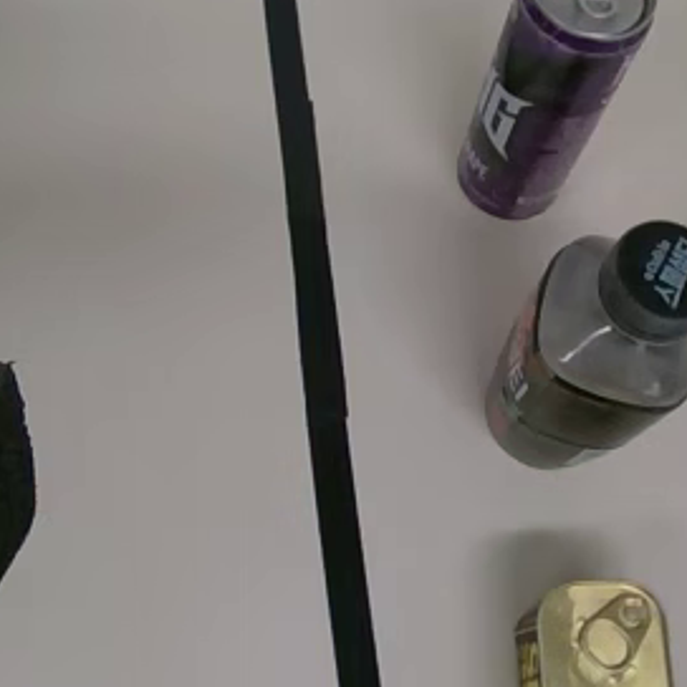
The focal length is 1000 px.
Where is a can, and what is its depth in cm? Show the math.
Pixel: (579, 16)
Edges: (496, 49), (604, 103)
Span in pixels = √((604 - 496)² + (103 - 49)²) = 121 px
Actual span ≈ 5.3 cm
Depth = focal length × actual span / span in pixels = 1000 × 5.3 / 121 = 43.8 cm
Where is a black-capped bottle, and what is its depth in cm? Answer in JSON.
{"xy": [602, 349], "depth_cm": 36.5}
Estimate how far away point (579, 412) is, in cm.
39.1
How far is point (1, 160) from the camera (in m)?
0.496
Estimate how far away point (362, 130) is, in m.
0.537
